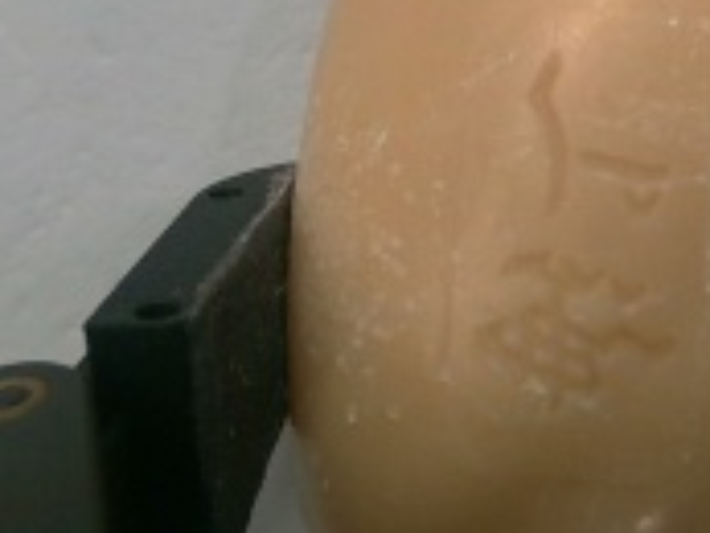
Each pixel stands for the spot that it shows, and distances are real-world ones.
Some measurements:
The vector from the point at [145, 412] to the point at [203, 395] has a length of 0.5 centimeters.
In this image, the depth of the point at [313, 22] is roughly 11.3 centimeters.
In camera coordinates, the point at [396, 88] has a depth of 8.3 centimeters.
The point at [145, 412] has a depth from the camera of 7.7 centimeters.
